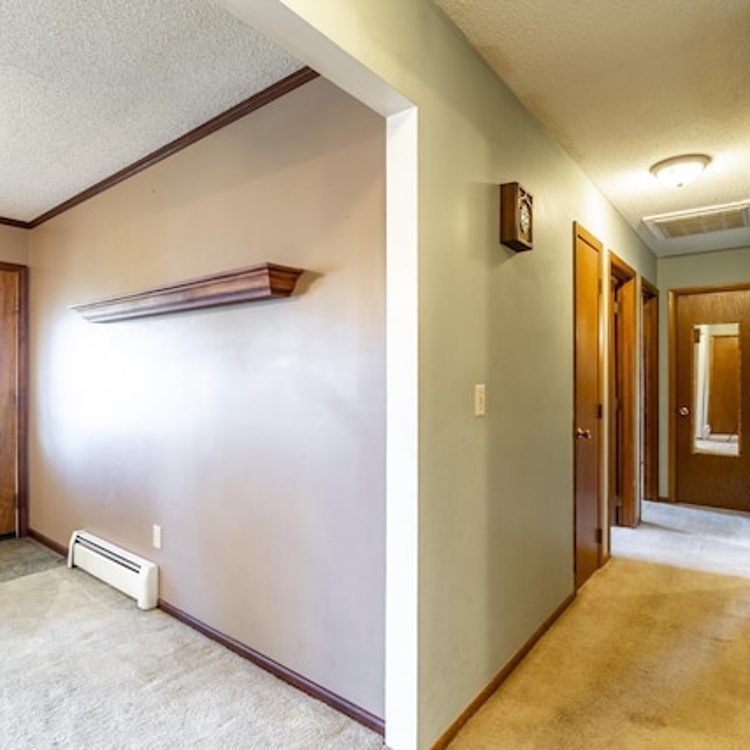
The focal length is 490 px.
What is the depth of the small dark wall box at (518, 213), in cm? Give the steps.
Opposite edges: (516, 182), (516, 252)
Physical size ~ 29.1 cm
Size in pixels = 252 - 182 = 70 px
Depth = focal length * physical size / size in pixels = 490 * 29.1 / 70 = 203.7 cm
